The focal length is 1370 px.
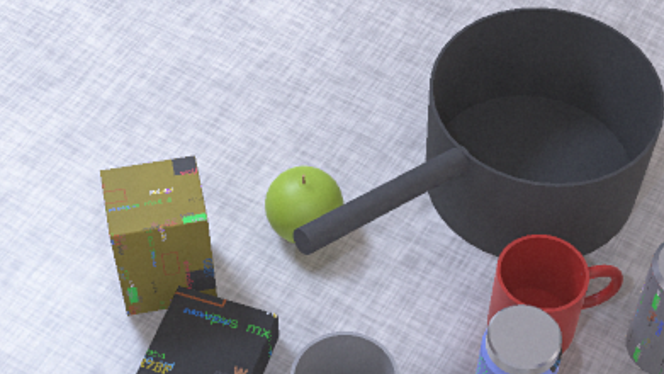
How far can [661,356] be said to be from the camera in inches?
42.74

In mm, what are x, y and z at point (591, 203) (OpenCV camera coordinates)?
(214, 13, 1120)

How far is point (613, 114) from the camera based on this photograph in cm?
125.5

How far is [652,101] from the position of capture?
117.5 cm

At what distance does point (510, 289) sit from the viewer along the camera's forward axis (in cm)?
116.0

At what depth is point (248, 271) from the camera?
46.44 inches

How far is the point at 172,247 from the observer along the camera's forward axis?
3.568 ft

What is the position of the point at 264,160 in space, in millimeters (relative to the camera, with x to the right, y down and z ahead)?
(-62, -24, 1253)

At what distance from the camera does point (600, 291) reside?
1.135m

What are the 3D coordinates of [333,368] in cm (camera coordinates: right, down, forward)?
(0.1, 14.1, 105.8)

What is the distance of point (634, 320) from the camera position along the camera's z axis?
110.0 centimetres

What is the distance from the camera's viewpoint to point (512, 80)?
128.0cm
